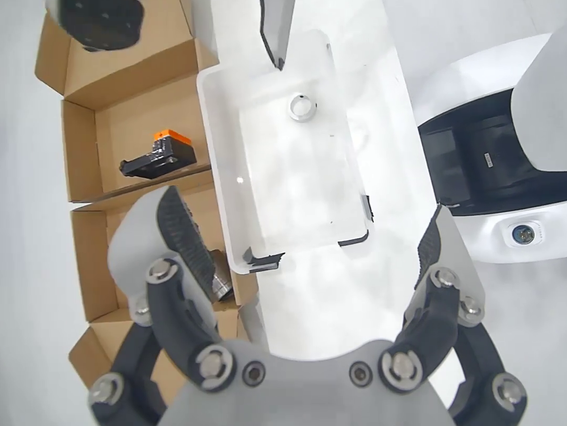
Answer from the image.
- width (the white tray at pixel (288, 181)) (cm): 21.8
- the white tray at pixel (288, 181) camera depth (cm): 42.4
